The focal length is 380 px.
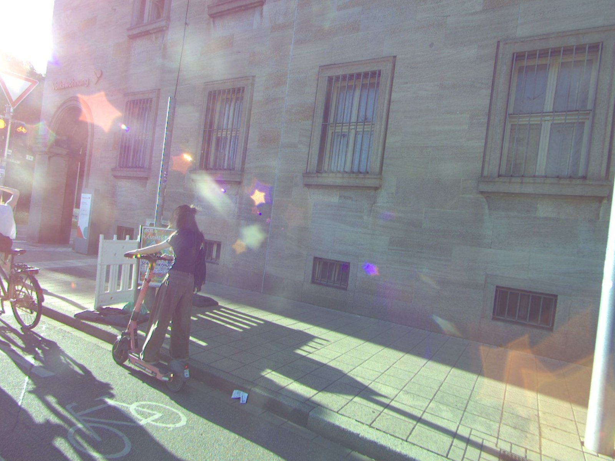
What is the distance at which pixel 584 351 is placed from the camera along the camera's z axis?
5498mm

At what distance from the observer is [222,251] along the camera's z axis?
9037 mm

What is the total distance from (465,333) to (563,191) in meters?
2.53

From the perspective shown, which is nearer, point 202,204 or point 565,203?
point 565,203

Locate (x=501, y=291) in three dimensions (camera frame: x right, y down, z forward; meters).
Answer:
(3.12, 0.95, 6.18)

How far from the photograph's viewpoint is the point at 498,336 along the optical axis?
6030mm

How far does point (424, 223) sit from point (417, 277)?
93 cm

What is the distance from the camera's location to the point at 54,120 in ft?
43.5

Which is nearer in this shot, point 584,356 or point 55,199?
point 584,356

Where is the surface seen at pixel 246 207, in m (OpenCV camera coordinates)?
(-1.41, -0.50, 8.75)

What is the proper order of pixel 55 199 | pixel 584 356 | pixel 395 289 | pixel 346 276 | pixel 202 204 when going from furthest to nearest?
pixel 55 199
pixel 202 204
pixel 346 276
pixel 395 289
pixel 584 356

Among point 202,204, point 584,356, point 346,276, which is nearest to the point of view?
point 584,356

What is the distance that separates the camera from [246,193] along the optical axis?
345 inches

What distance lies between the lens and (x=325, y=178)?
7647mm

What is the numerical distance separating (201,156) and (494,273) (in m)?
6.99

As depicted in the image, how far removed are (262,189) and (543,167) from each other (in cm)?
532

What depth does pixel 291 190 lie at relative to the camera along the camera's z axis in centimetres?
817

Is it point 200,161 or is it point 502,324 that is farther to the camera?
point 200,161

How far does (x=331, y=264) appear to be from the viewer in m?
7.83

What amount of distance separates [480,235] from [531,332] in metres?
1.59

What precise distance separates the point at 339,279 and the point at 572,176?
13.7ft

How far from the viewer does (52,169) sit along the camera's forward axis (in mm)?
13499

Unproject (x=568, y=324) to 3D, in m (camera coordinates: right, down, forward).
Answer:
(3.82, 1.33, 5.64)
